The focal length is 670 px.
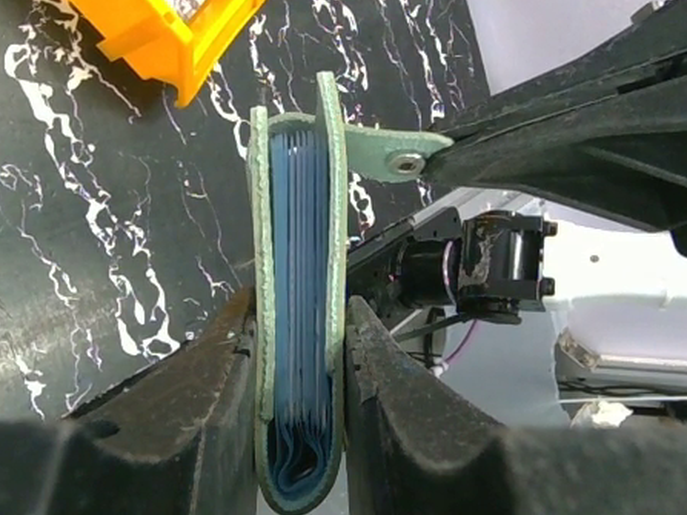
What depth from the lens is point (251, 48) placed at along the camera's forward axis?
1.674 feet

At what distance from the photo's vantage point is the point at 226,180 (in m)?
0.49

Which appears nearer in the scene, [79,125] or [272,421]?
[272,421]

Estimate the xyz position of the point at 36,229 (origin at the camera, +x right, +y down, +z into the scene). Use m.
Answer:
(-0.181, -0.016, 0.382)

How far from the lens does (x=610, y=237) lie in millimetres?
505

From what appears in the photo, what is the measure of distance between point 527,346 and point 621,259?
32.5cm

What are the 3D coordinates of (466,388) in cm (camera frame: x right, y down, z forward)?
(12.7, 13.5, 70.5)

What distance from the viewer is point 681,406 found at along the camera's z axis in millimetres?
801

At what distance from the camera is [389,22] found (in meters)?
0.64

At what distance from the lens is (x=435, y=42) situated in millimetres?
700

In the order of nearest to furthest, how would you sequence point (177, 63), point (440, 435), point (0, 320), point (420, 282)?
point (440, 435) < point (0, 320) < point (177, 63) < point (420, 282)

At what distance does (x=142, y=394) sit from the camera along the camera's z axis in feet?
0.28

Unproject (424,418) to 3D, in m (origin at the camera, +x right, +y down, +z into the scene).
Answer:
(0.009, 0.019, 0.079)

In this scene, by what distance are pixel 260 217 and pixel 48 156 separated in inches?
12.61

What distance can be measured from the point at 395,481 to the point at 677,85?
0.380 feet

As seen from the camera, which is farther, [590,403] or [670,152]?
[590,403]

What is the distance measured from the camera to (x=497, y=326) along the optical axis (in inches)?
29.77

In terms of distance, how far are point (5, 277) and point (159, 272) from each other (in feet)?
0.33

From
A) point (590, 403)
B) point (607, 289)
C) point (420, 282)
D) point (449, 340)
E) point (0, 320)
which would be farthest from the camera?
point (590, 403)

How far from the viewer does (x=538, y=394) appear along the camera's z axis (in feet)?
2.69

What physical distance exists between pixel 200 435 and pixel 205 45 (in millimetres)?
396

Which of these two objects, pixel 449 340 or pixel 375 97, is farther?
pixel 449 340

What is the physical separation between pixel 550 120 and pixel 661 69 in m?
0.03
